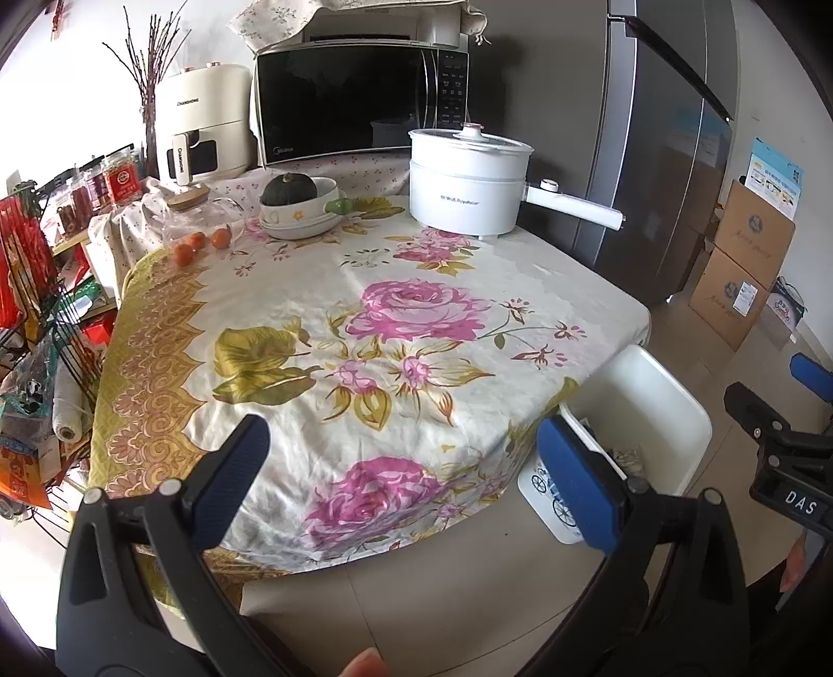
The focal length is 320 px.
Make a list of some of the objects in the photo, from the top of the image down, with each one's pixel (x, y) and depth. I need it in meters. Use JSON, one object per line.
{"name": "black microwave oven", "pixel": [328, 97], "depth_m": 0.499}
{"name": "white air fryer", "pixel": [204, 133], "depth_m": 0.498}
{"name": "white electric cooking pot", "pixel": [468, 181], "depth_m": 0.477}
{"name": "dark green pumpkin", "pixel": [287, 188], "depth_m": 0.493}
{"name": "white bowl", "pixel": [327, 190], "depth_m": 0.566}
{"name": "clear glass jar", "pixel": [189, 212], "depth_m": 0.420}
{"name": "white bowl", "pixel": [311, 228], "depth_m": 0.520}
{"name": "orange tomato", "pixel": [221, 239], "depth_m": 0.508}
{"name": "orange tomato", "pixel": [197, 240], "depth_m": 0.510}
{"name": "orange tomato", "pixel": [182, 253], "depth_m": 0.471}
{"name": "floral tablecloth", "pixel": [402, 374], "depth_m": 0.318}
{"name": "white plastic trash bin", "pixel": [633, 401], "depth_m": 0.435}

